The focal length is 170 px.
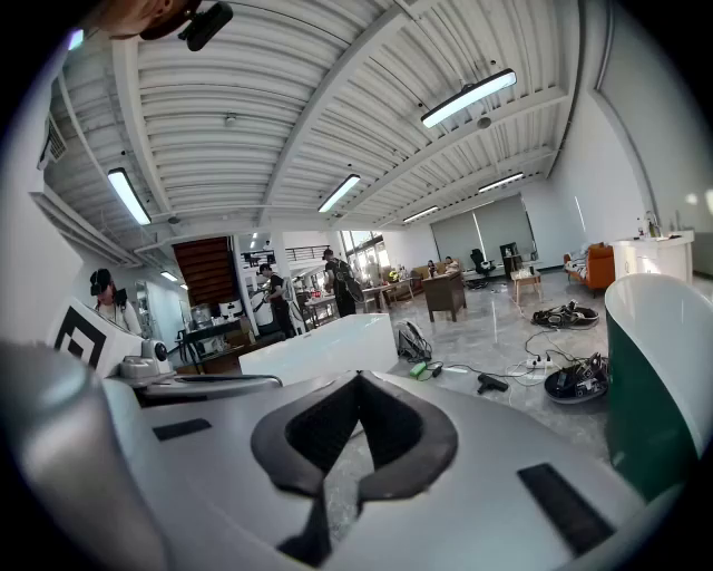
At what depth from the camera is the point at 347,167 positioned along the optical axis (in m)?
2.521

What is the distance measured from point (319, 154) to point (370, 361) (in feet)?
9.120

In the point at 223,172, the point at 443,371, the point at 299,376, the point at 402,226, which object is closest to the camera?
the point at 299,376

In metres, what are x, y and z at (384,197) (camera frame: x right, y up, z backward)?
(0.654, 2.271, -4.006)

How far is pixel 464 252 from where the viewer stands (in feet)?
14.763

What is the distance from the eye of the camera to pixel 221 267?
3483 millimetres

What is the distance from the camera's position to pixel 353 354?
140.5cm

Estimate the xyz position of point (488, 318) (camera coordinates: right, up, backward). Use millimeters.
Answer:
(1958, -486, -2167)

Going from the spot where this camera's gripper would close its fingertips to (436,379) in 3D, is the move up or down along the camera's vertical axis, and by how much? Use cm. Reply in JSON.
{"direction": "down", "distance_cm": 77.0}

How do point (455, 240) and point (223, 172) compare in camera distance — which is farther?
point (455, 240)

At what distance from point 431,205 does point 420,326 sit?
3.738 meters

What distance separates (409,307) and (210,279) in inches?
202.64

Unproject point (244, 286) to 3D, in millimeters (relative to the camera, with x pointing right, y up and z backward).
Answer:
(-2518, 7, -3274)

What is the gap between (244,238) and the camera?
3616 millimetres

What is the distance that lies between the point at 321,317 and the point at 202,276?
10.454 ft

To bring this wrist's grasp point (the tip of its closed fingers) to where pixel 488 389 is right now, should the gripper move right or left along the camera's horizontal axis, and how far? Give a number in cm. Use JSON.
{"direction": "right", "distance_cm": 95.7}

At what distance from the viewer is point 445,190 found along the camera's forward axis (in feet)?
12.682

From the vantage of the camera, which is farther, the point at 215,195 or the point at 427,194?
the point at 427,194

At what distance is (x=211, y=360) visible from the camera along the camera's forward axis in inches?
89.89

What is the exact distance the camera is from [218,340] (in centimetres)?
255.6

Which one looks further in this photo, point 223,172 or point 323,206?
point 323,206

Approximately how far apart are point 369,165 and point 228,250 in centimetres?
375.1

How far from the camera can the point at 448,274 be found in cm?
254.9

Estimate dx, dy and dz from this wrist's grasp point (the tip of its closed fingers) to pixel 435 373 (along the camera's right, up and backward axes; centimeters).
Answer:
(68.6, -72.5, -123.5)

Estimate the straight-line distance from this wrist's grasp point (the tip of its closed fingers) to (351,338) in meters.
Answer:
1.369

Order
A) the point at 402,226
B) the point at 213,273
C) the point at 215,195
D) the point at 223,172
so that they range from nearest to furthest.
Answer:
the point at 223,172 → the point at 215,195 → the point at 213,273 → the point at 402,226

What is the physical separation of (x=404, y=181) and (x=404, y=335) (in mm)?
3326
